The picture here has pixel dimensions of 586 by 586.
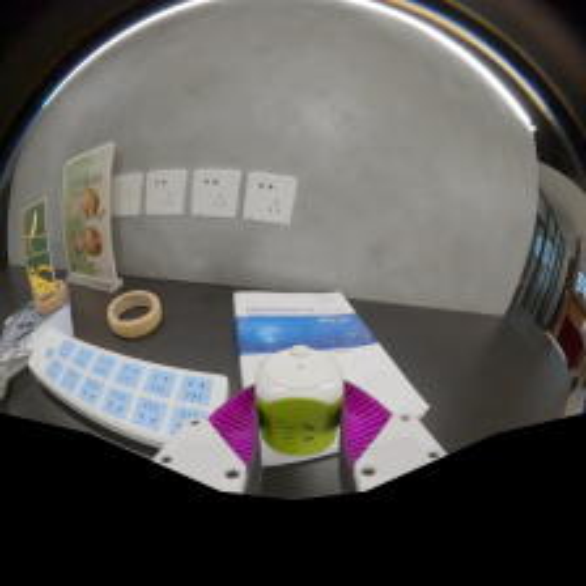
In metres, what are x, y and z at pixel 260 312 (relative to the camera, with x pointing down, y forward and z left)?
(0.033, 0.367, 0.053)

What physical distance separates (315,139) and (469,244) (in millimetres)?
460

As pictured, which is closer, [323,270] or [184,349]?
[184,349]

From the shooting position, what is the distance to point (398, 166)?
1.203 ft

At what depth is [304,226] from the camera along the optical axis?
0.416 metres

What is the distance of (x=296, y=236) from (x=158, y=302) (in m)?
0.275

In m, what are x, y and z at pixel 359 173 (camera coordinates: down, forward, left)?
(-0.221, 0.374, -0.123)

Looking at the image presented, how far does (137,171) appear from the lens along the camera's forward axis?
321 mm

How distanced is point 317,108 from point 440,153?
0.925 ft

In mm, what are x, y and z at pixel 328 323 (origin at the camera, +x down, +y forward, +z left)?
(50, 371, -57)

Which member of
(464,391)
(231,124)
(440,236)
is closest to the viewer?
(464,391)

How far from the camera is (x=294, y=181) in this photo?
372mm

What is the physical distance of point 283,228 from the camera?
41.4 cm

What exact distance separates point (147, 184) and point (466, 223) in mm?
720

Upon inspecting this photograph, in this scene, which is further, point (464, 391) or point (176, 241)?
point (176, 241)

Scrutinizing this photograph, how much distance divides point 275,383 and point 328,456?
153mm

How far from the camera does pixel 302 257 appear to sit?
17.54 inches

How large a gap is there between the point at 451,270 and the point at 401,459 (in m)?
0.574

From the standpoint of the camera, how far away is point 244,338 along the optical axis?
1.007ft

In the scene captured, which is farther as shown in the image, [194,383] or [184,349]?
[184,349]

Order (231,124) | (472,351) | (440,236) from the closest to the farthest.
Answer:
(231,124)
(472,351)
(440,236)

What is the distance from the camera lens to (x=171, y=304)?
0.372 metres

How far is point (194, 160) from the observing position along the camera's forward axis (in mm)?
334
